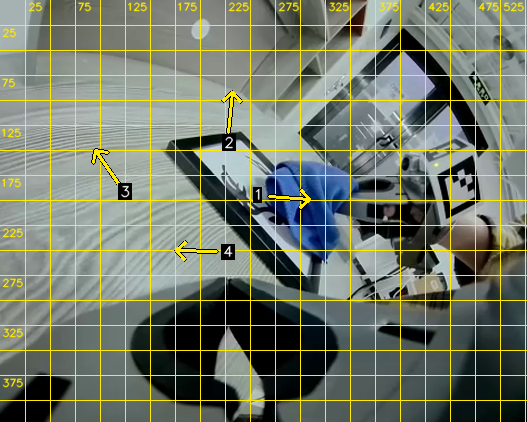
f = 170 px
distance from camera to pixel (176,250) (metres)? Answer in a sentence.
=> From the viewpoint of this photo, pixel (176,250) is 0.097 m away.
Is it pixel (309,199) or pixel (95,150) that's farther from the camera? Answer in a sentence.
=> Looking at pixel (309,199) and pixel (95,150), the one further back is pixel (309,199).
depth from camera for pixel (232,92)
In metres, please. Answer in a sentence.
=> The distance from the camera to pixel (232,92) is 0.474 m.
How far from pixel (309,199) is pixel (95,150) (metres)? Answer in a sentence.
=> Going straight from pixel (95,150) to pixel (309,199) covers 0.201 m.
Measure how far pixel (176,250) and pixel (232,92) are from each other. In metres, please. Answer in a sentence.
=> The vector from pixel (176,250) to pixel (232,92) has a length of 0.567 m.
